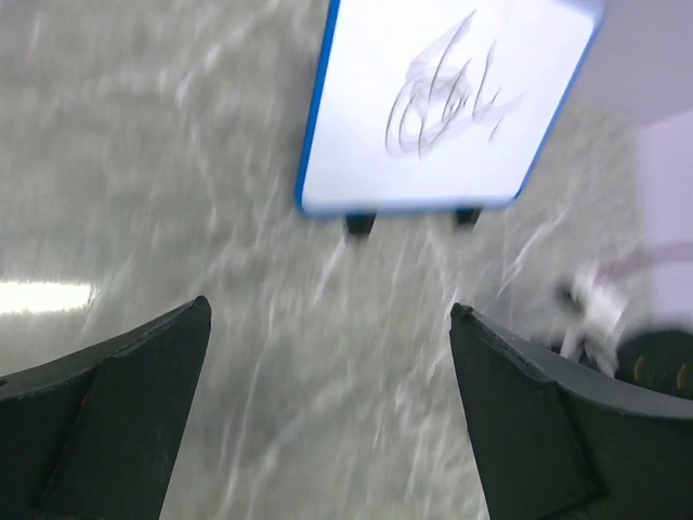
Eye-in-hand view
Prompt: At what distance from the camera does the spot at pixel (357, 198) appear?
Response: 37.0cm

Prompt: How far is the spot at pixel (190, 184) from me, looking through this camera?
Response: 32.4cm

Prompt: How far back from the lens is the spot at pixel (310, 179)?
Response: 33.4cm

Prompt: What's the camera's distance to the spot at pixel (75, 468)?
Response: 7.6cm

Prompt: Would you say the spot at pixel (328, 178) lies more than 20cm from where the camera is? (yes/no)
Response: Yes

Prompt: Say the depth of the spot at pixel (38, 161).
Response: 27.3cm

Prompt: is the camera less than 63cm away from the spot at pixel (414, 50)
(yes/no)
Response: Yes

